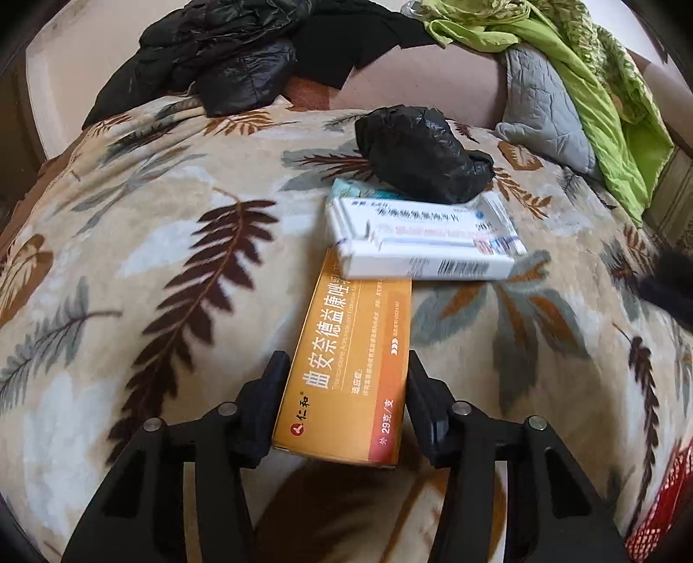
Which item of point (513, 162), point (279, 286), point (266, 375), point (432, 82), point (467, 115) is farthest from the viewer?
point (467, 115)

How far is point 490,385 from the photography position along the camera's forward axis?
12.0 cm

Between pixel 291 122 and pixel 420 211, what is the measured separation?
0.281 metres

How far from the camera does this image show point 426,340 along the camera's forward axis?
0.136 metres

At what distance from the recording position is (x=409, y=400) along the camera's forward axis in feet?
0.311

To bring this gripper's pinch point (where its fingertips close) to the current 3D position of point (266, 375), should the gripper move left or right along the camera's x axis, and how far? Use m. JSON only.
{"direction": "left", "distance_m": 0.030}

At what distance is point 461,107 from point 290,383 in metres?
0.603

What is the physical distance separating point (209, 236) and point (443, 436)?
17.6 cm

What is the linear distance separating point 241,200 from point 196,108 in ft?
0.985

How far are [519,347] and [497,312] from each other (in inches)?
1.07

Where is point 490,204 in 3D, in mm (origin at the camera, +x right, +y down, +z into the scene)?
(97, -56, 153)

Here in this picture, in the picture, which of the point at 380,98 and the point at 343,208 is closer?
the point at 343,208

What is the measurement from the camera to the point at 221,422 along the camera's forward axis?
68 mm

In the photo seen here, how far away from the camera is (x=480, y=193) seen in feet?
0.520

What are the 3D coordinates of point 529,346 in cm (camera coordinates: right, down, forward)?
(11.6, 3.6, 13.6)

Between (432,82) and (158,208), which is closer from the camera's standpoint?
(158,208)

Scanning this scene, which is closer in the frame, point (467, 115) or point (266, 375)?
point (266, 375)

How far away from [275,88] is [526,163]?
17.31 inches

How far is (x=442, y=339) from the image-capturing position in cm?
13.6

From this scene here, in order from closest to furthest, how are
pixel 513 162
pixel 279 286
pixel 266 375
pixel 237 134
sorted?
pixel 266 375, pixel 279 286, pixel 237 134, pixel 513 162

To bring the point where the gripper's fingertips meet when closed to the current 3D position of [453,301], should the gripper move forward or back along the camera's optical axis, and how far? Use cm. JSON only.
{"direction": "forward", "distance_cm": 2.1}

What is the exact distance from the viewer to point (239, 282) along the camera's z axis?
0.481 ft

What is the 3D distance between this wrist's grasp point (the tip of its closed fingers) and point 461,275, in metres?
0.077

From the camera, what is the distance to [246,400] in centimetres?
8.1

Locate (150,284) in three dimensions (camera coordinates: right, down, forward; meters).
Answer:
(-0.119, -0.003, 0.131)

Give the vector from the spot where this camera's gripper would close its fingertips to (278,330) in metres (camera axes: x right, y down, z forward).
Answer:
(-0.034, -0.014, 0.001)

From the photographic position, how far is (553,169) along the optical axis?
0.356 m
